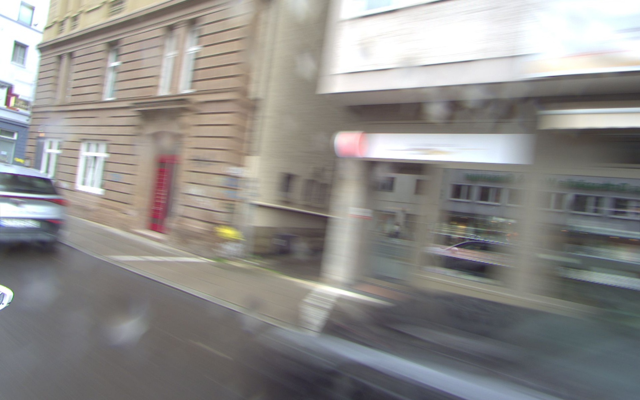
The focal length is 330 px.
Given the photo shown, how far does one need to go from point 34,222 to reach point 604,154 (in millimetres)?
9342

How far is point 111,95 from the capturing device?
11.7 metres

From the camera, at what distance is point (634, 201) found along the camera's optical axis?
9.27m

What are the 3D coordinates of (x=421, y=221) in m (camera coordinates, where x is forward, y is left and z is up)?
(6.38, -1.93, -0.24)

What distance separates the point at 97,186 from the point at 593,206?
52.0 ft

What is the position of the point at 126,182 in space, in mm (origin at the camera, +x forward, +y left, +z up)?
(10155, 6015, 788)

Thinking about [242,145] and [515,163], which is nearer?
[515,163]

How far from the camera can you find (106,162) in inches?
427

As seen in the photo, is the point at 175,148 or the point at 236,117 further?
the point at 175,148

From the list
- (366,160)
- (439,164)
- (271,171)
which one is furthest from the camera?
(271,171)

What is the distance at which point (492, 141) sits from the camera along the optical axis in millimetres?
5371

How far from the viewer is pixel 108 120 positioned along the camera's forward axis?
1099cm

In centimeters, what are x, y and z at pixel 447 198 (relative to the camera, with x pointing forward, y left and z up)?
(1184, -455, 37)

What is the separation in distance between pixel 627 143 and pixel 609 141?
0.26 meters

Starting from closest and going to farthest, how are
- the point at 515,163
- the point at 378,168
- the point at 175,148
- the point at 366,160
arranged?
1. the point at 515,163
2. the point at 366,160
3. the point at 378,168
4. the point at 175,148

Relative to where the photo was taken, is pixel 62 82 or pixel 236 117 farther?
pixel 62 82

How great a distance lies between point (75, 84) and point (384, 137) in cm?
1260

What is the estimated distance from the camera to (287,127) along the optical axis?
382 inches

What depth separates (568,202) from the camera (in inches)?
396

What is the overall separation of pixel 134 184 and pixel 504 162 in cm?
959

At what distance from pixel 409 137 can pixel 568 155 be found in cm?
241

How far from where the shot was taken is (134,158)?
1000 centimetres

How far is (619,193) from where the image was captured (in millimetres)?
9453
